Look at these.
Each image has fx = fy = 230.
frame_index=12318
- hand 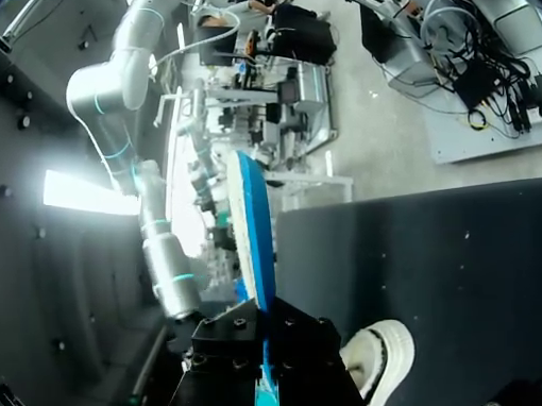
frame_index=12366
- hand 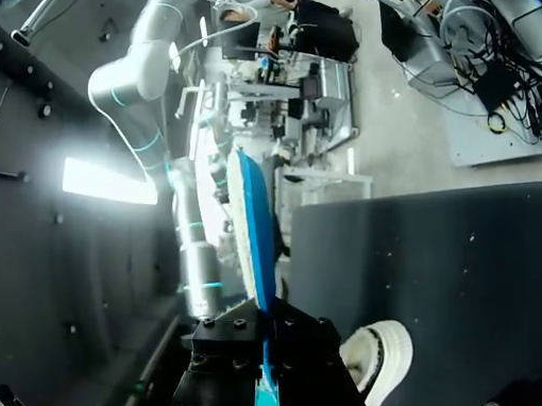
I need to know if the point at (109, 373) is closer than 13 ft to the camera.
yep
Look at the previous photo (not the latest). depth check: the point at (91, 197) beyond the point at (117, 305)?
nope
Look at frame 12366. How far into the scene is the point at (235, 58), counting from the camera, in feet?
approximately 6.6 ft
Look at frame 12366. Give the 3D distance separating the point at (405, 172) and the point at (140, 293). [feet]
approximately 16.0 ft
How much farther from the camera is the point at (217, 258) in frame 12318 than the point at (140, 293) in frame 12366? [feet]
4.7 ft
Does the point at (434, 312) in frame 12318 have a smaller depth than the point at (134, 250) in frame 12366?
yep
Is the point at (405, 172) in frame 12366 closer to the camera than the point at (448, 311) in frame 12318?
nope
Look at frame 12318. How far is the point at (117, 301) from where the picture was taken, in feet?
approximately 10.7 ft
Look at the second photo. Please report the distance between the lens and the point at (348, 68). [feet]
approximately 5.7 ft
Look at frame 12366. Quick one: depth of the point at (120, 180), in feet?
approximately 6.7 ft
